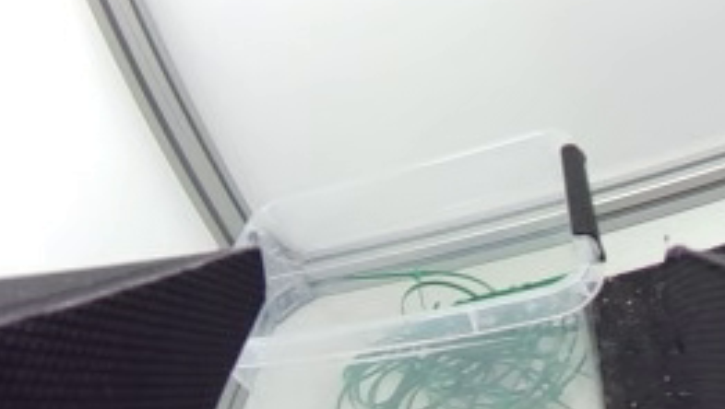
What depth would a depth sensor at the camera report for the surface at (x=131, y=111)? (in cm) 62.2
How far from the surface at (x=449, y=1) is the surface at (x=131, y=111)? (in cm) 34.4
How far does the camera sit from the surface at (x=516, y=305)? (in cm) 32.9
